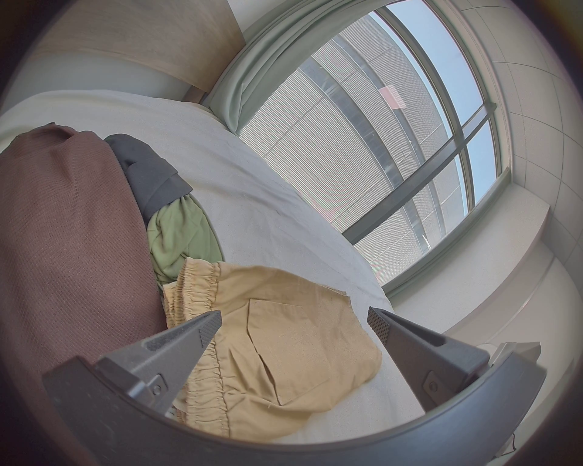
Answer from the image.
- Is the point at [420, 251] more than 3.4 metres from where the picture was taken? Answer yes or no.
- No.
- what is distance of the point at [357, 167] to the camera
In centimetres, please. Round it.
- Approximately 117 centimetres.
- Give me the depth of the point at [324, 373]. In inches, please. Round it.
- Approximately 6 inches.
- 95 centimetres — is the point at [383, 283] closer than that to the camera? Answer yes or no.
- No.
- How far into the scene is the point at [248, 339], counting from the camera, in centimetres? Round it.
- Approximately 14 centimetres.
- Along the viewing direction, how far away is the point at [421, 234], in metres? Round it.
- Approximately 1.51 metres.
